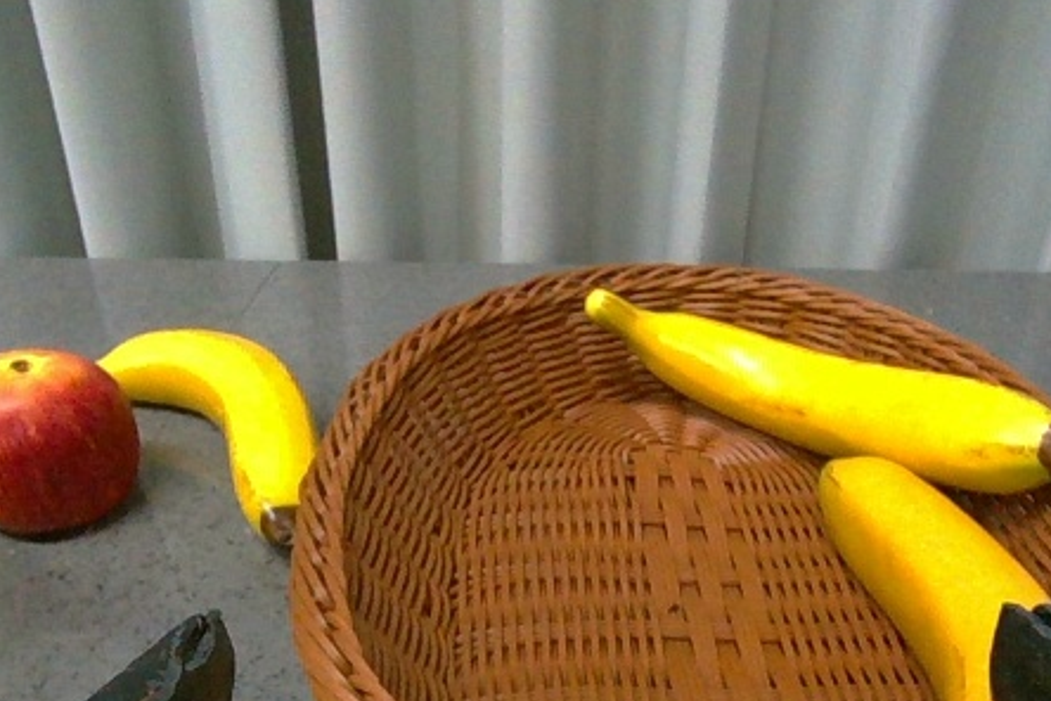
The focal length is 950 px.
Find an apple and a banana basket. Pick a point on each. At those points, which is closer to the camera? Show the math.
Apple: at (36, 427), depth ≈ 34.8 cm
Banana basket: at (588, 635), depth ≈ 30.8 cm
Compare the depths: 30.8 < 34.8
Closer to the camera: banana basket
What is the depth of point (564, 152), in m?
0.64
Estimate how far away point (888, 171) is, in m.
0.63
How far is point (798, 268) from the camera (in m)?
0.67
